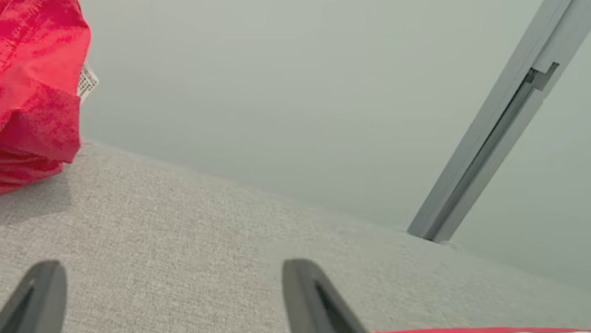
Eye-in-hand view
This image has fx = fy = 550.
Q1. Give me the range from the camera to the point at (575, 302). Give it in cm. Just the number.
A1. 46.8

Q2. What is the depth value of the point at (194, 86), in cm? Just the number.
A2. 69.0

Q3. Tell me the distance from the camera to the point at (40, 139). Give it in cm. Just the number.
A3. 26.1

